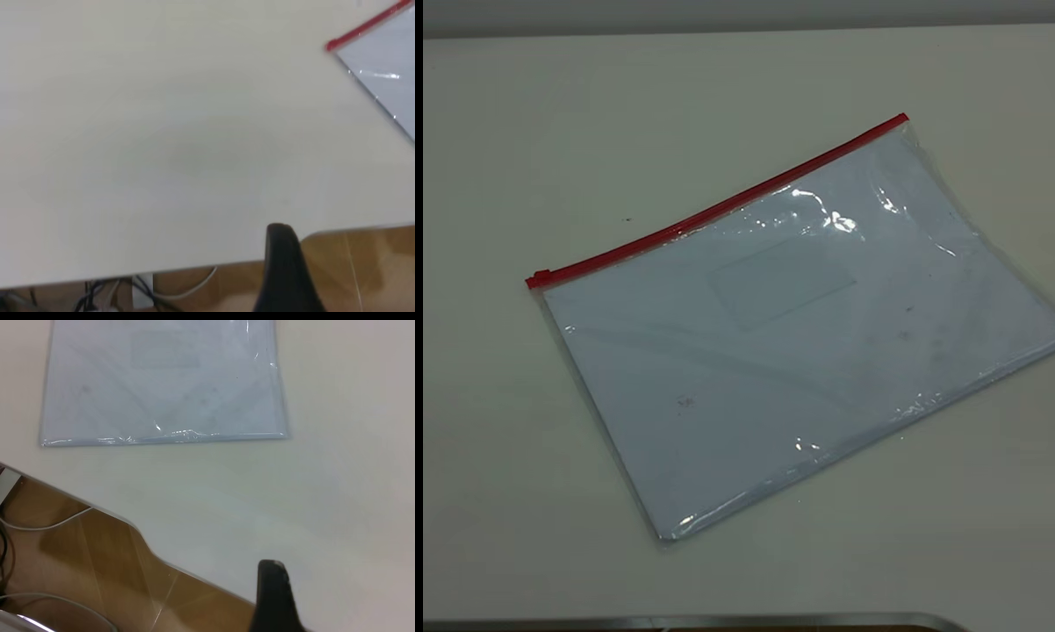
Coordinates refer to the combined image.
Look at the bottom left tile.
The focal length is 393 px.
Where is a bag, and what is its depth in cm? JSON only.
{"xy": [162, 378], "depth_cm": 53.8}
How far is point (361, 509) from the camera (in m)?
0.473
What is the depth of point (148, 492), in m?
0.477
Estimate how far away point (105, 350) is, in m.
0.554
